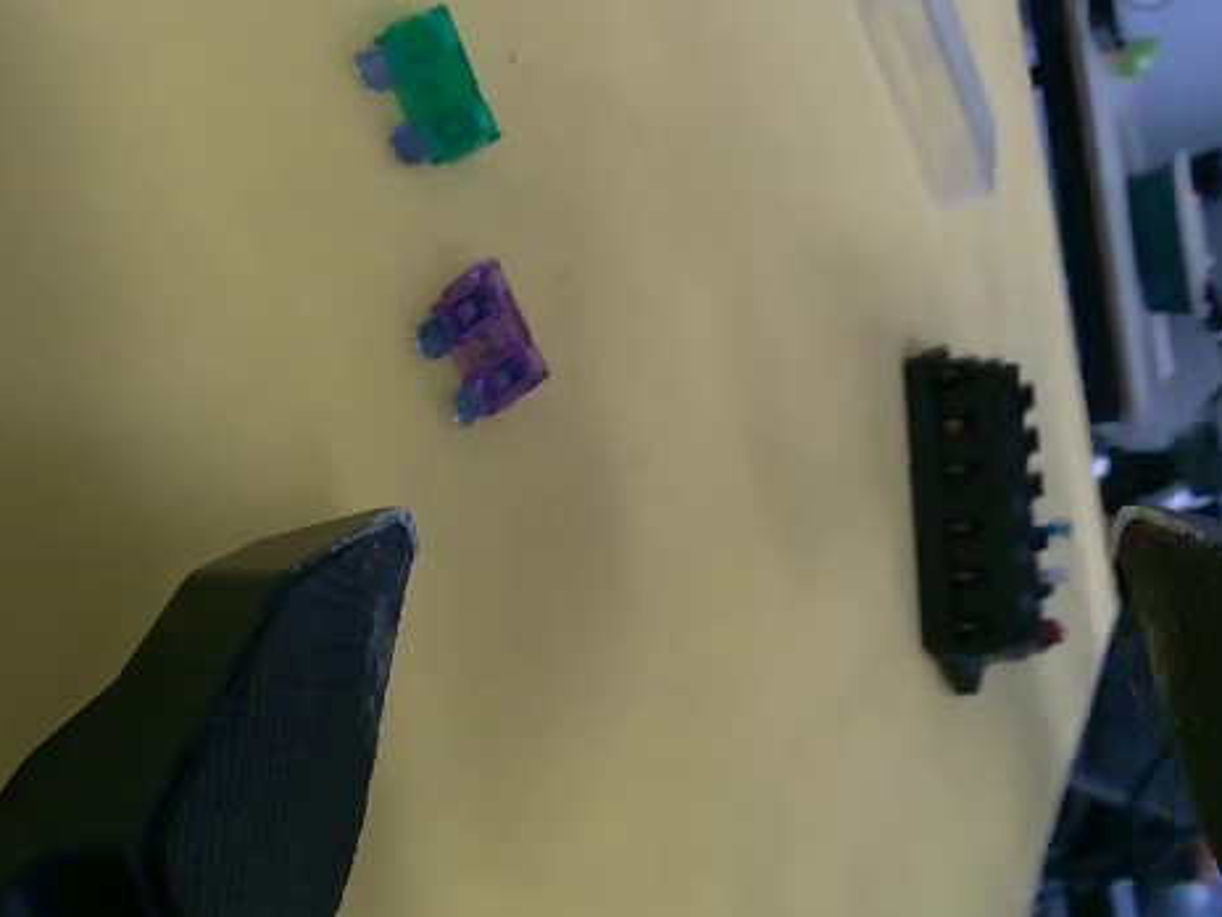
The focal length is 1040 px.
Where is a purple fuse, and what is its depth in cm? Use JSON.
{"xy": [483, 341], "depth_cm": 14.0}
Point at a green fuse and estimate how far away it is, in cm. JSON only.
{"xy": [433, 80], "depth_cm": 13.6}
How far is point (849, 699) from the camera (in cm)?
24.4
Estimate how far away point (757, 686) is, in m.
0.20
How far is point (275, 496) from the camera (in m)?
0.11
